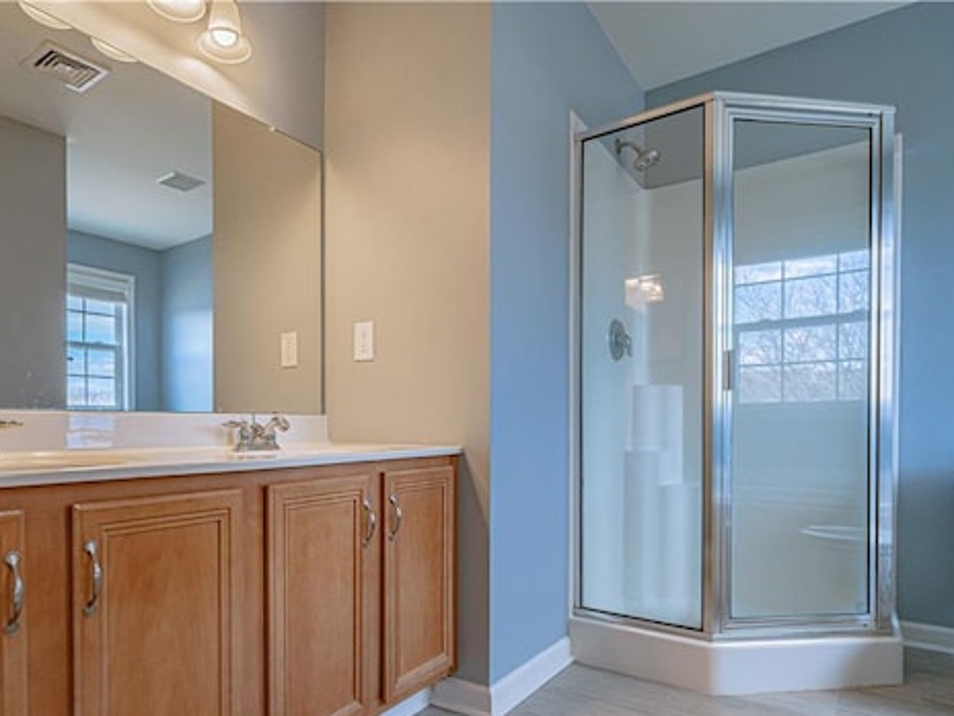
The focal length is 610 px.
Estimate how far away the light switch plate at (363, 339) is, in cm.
212.9
